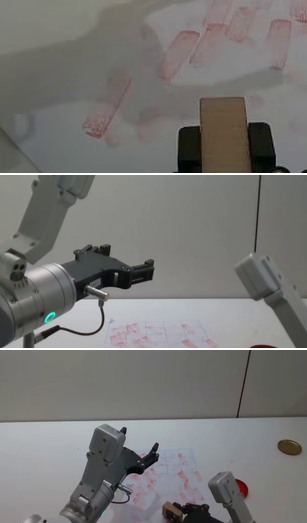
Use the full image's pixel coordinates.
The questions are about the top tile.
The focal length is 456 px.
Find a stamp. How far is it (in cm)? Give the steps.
Location: (225, 165)
Edge pixels: (200, 165), (250, 163)
Apparent size = √((250 - 200)² + (165 - 163)²) = 50 px
Real size ≈ 1.7 cm
Distance from the camera = focal length · real size / apparent size = 456 · 1.7 / 50 = 15.5 cm
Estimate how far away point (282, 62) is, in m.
0.25
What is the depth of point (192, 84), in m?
0.24
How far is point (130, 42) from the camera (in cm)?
26.3
